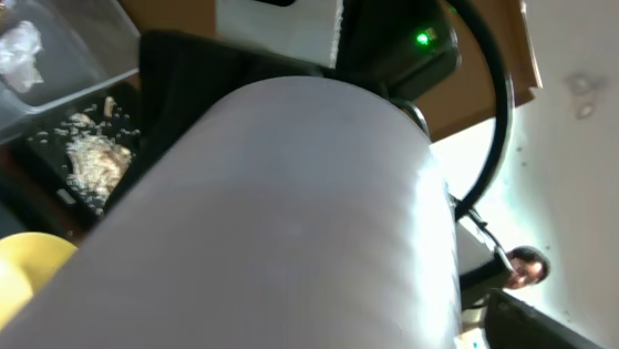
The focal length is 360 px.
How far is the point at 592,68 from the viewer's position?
231.8cm

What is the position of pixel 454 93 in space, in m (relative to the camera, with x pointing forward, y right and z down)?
(0.884, 0.361, -0.201)

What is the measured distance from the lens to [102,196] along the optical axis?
54.1 centimetres

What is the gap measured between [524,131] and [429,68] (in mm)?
2790

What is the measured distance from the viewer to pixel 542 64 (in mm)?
2364

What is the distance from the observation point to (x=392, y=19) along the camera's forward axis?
19.1 centimetres

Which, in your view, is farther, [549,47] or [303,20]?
[549,47]

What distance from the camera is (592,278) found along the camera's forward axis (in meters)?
2.94

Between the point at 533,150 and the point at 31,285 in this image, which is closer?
the point at 31,285

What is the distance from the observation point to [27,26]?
21.25 inches

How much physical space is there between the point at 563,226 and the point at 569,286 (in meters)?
0.63

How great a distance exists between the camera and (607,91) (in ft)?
7.75

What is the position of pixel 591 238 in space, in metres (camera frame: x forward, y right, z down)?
(2.796, 2.285, 0.519)

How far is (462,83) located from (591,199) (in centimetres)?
258.0

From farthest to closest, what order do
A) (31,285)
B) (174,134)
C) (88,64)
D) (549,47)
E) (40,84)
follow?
(549,47), (88,64), (40,84), (31,285), (174,134)

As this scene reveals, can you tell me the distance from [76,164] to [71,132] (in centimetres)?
5.5

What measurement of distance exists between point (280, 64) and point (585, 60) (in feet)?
9.64

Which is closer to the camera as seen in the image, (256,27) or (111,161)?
(256,27)

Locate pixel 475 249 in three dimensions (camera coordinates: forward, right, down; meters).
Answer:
(0.369, 0.174, 0.079)

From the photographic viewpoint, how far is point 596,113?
2427mm

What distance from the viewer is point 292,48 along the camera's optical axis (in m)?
0.15

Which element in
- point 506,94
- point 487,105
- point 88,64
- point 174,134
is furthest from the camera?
point 487,105

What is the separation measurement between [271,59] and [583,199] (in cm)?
333.2
